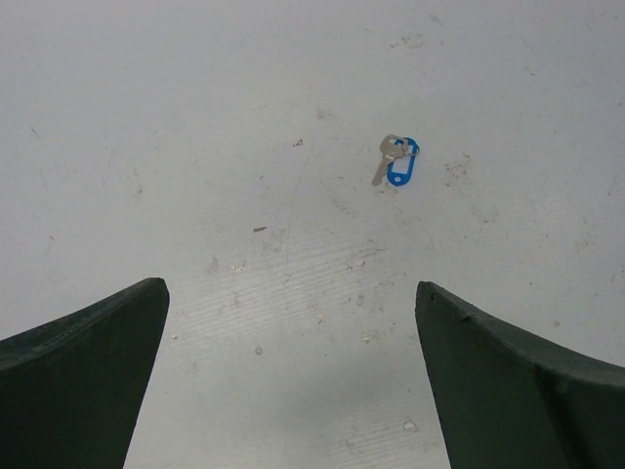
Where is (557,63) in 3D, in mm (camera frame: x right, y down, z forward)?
(241, -168, 419)

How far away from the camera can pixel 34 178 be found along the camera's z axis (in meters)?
0.415

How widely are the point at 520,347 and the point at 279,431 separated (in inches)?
12.27

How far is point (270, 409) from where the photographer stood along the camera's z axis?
35.9 cm

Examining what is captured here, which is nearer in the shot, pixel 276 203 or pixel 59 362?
pixel 59 362

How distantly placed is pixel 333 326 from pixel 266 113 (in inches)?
8.51

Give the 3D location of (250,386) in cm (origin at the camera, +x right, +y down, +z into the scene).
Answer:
(-5.4, 13.2, 36.4)

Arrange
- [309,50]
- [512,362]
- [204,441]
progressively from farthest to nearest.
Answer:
[309,50] → [204,441] → [512,362]

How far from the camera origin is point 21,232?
0.403 metres

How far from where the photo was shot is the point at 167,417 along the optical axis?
361 millimetres

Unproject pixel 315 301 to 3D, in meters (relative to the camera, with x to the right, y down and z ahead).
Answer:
(0.003, 0.060, 0.378)

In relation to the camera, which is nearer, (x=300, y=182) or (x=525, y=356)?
(x=525, y=356)

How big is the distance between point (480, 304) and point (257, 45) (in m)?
0.335

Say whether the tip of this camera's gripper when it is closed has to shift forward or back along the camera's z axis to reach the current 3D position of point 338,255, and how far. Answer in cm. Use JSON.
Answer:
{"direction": "forward", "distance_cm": 23.7}

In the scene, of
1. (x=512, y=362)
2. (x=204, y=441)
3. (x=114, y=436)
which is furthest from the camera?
(x=204, y=441)

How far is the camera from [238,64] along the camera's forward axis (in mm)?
433

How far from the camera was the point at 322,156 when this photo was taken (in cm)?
40.8

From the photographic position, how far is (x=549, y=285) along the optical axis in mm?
372

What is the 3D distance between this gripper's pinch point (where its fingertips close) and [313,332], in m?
0.233

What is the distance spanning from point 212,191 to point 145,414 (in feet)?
0.684

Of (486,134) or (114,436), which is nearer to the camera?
(114,436)

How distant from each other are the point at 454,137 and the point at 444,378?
331 mm

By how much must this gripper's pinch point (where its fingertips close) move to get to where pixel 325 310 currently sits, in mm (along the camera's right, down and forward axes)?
(20, 48, 227)

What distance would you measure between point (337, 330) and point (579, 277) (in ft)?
0.717

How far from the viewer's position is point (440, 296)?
12.5cm

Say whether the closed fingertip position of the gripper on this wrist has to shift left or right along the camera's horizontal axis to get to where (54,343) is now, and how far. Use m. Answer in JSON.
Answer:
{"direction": "left", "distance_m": 0.045}

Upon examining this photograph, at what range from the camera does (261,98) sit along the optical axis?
42.4cm
